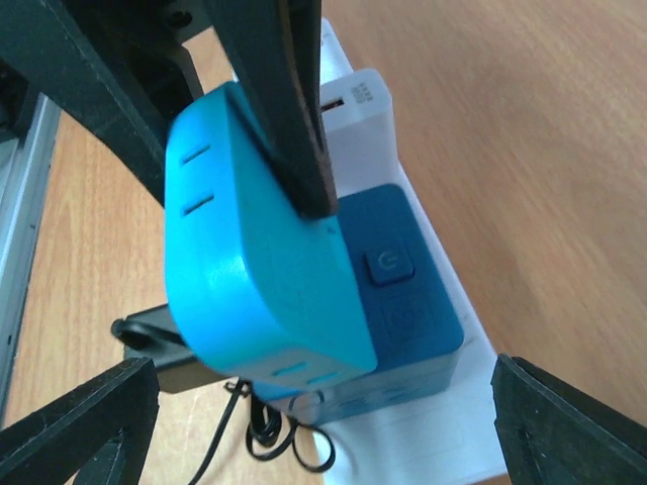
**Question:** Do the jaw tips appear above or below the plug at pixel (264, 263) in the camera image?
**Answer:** The jaw tips appear below the plug at pixel (264, 263) in the camera image.

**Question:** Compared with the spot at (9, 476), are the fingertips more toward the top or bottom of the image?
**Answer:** The fingertips are nearer the top of the image than the spot at (9, 476).

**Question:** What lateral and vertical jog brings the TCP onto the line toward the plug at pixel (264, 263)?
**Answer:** Roughly 0.9 centimeters to the left and 4.1 centimeters up.

